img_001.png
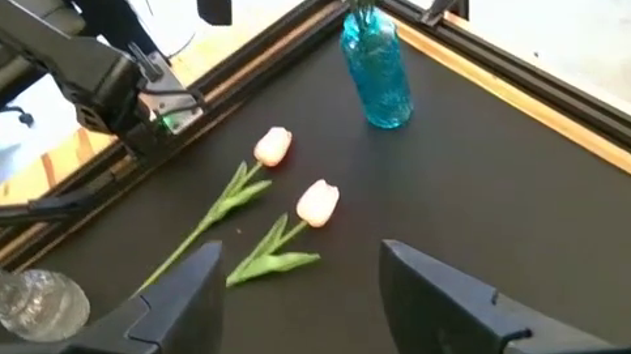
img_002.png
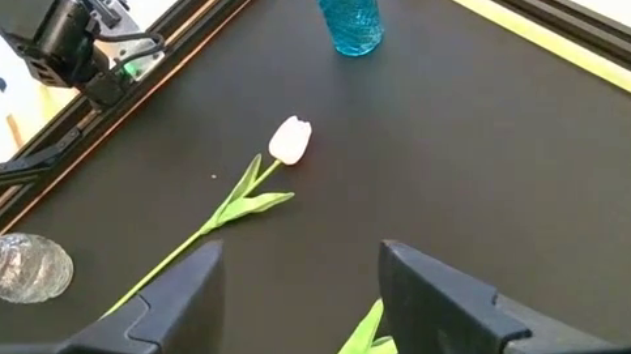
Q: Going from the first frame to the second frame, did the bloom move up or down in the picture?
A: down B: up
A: B
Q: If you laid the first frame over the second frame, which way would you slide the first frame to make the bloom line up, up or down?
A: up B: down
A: A
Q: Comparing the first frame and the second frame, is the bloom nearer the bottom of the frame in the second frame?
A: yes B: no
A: B
